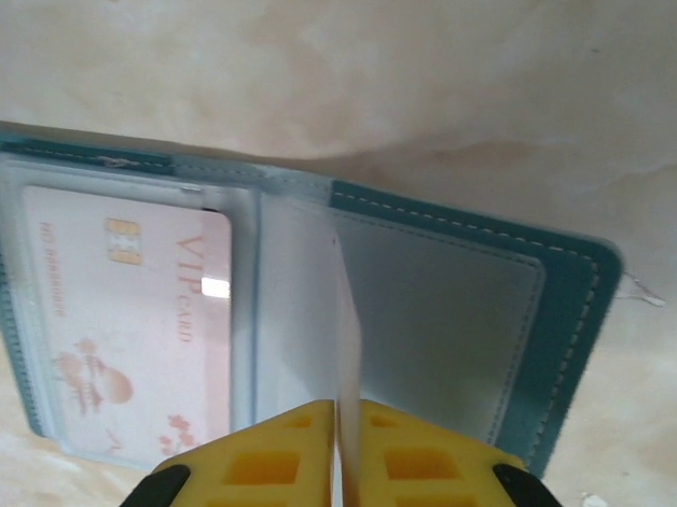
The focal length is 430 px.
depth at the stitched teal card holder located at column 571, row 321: 10.3 centimetres
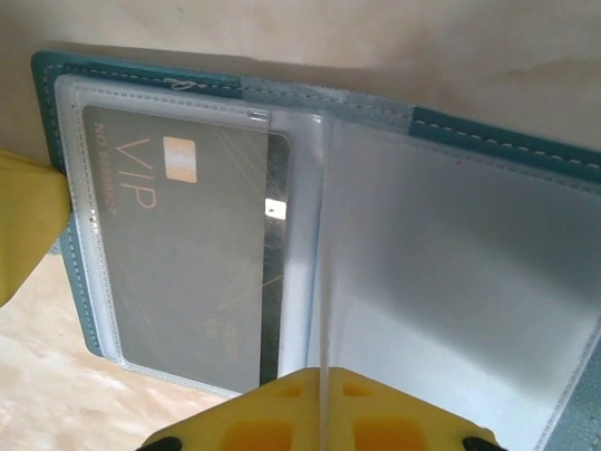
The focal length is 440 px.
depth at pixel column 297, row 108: 10.4 centimetres
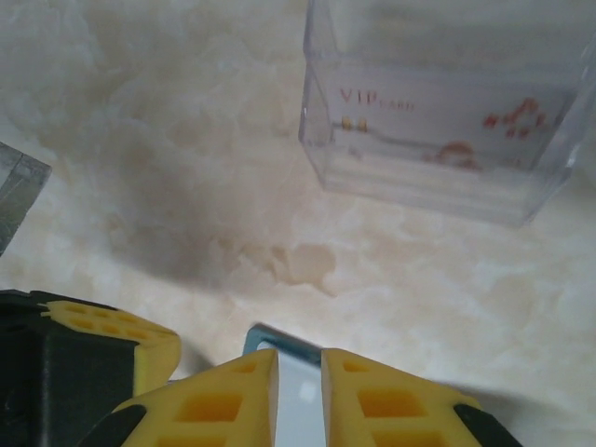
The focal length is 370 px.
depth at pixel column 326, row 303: 20.8 centimetres
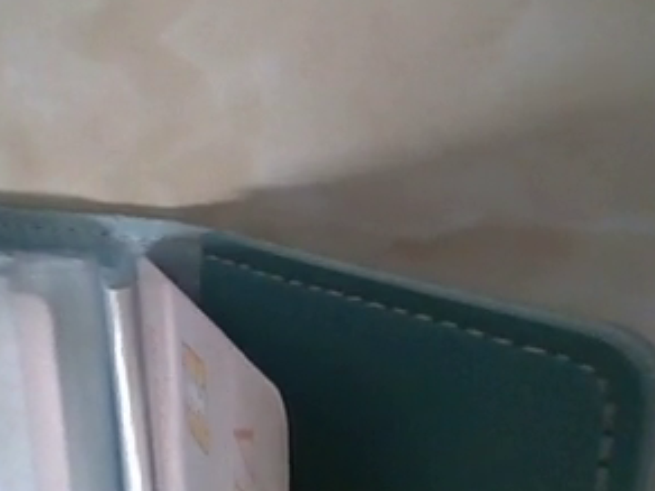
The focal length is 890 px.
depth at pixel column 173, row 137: 11.5 centimetres
